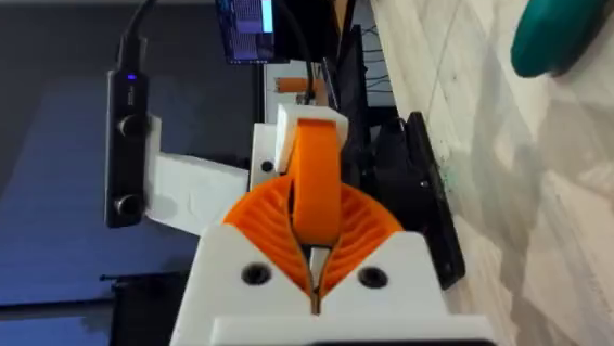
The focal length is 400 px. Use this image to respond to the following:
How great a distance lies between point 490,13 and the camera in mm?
318

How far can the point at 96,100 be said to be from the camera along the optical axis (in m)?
2.392

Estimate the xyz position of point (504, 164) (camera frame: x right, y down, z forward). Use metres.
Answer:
(0.154, -0.007, 0.308)

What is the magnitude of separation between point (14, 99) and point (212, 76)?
1155 mm

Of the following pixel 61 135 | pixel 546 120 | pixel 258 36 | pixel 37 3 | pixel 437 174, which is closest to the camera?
pixel 546 120

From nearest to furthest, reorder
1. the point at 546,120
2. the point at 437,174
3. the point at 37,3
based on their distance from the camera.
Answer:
the point at 546,120, the point at 437,174, the point at 37,3

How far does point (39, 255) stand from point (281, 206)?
2.308m

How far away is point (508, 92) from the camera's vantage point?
0.300 m

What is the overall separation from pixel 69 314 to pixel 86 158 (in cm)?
82.4

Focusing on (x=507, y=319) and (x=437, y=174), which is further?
(x=437, y=174)

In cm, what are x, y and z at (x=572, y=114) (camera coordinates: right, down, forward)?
(15.9, -3.5, 23.7)

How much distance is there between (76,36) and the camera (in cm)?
258.1

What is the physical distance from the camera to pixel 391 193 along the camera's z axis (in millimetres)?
419

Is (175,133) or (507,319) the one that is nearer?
(507,319)

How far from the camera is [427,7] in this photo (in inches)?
17.41

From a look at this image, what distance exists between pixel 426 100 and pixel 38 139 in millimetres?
2441

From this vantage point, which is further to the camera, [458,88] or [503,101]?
[458,88]

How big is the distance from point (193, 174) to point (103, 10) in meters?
2.937

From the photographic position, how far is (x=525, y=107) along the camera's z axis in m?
0.280

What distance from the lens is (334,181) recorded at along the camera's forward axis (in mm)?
142

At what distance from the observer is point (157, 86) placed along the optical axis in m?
2.499

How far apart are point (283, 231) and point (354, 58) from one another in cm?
71.2

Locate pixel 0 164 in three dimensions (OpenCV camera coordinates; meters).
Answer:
(-1.673, -0.048, 2.159)
